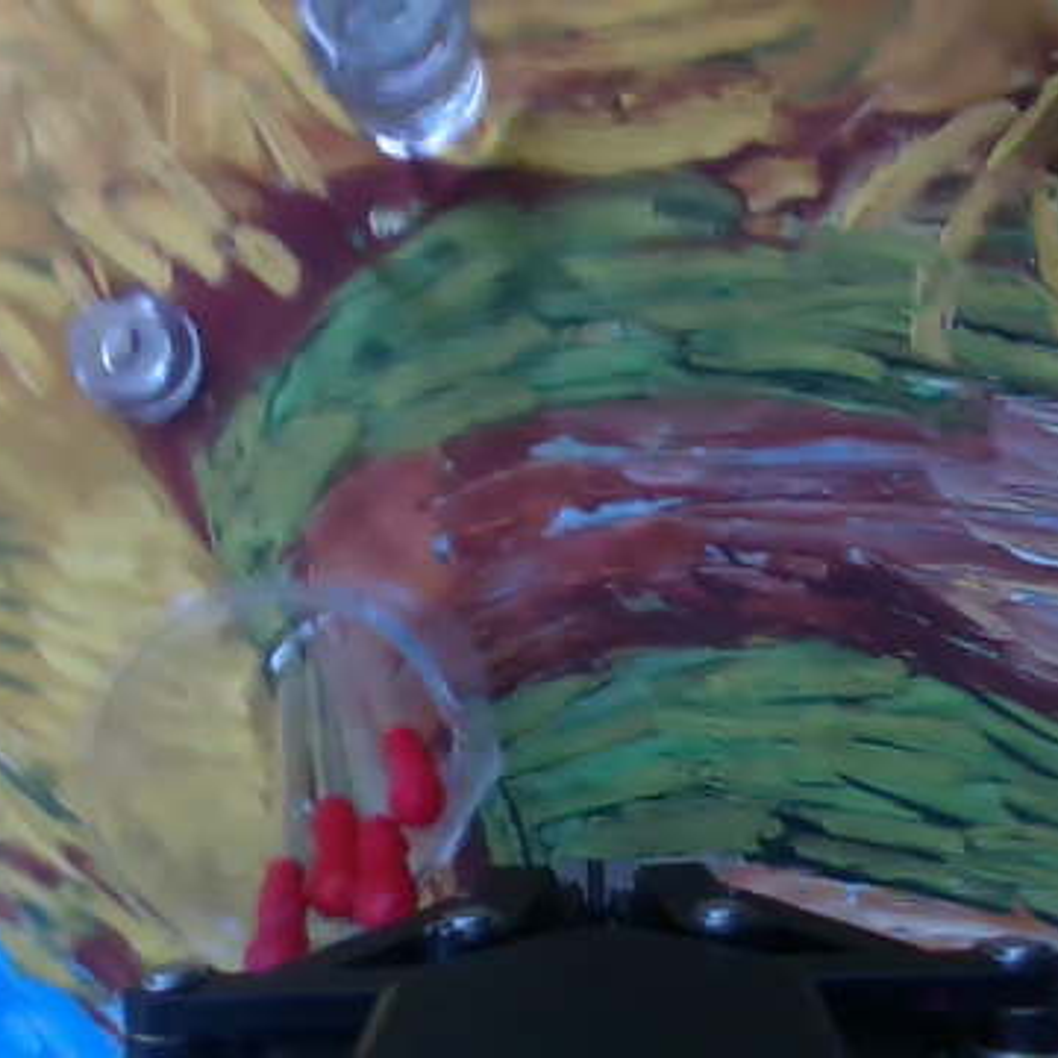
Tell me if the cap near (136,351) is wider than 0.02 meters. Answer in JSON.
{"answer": true}
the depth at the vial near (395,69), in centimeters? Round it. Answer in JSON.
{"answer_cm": 34}
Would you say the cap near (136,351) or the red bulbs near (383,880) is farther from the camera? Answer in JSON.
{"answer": "cap"}
